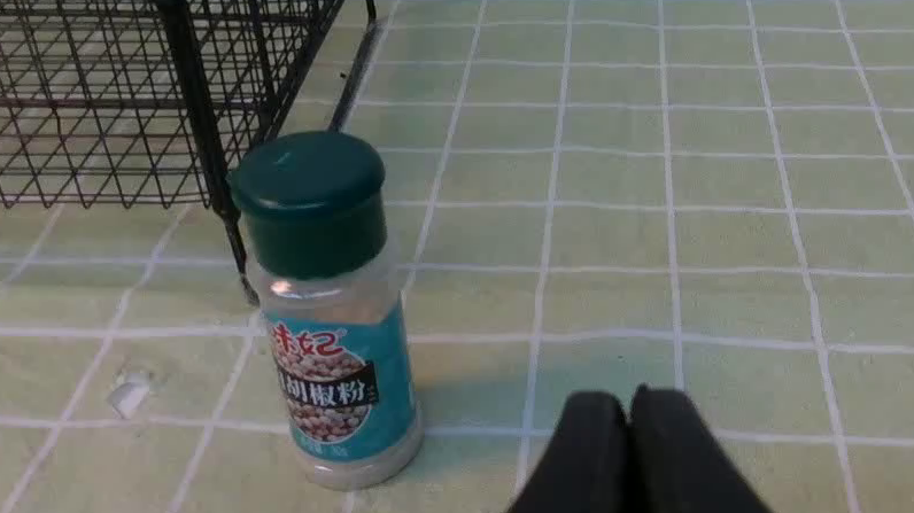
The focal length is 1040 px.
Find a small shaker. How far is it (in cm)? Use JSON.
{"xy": [332, 305], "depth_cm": 26.4}
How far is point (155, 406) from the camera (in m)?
0.329
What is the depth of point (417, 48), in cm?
52.9
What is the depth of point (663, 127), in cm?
46.9
